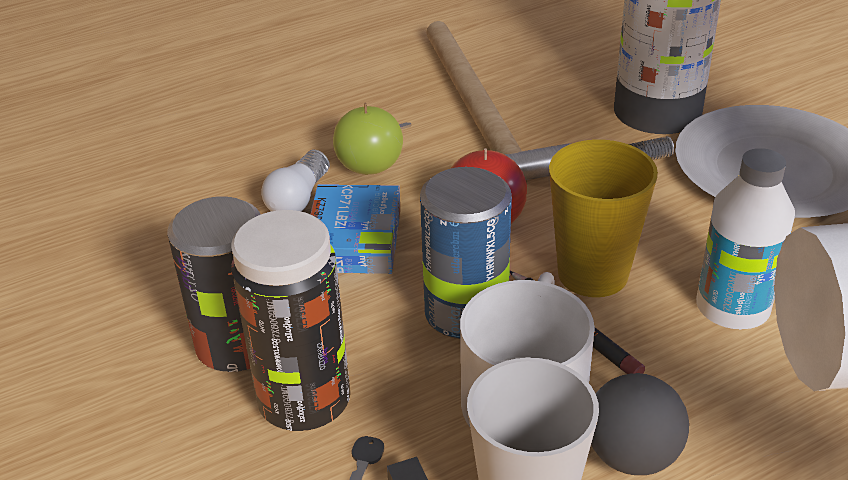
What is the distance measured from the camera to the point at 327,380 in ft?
2.312

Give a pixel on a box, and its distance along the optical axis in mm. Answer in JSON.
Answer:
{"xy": [360, 225], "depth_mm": 870}

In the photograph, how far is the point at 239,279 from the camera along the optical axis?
656 mm

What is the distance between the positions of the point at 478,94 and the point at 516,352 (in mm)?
346

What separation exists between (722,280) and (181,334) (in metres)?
0.419

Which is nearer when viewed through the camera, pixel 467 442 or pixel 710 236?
pixel 467 442

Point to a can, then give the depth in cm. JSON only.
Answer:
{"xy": [211, 278], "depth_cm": 71.4}

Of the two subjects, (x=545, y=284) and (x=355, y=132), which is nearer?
(x=545, y=284)

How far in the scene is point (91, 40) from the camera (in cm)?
120.1

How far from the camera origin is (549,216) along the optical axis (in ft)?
3.004

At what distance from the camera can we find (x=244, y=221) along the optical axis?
723 mm

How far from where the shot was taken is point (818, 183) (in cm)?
93.5

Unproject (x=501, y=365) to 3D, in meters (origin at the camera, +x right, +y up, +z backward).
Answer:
(0.047, -0.076, -0.623)

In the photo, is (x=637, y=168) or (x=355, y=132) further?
(x=355, y=132)

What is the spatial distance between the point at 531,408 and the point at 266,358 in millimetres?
178

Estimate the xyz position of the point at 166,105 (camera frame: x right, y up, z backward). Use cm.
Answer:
(-27.0, 14.1, -108.2)

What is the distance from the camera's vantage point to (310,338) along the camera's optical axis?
67.3cm

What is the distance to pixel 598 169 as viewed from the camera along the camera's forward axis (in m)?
0.830

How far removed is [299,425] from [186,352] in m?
0.130
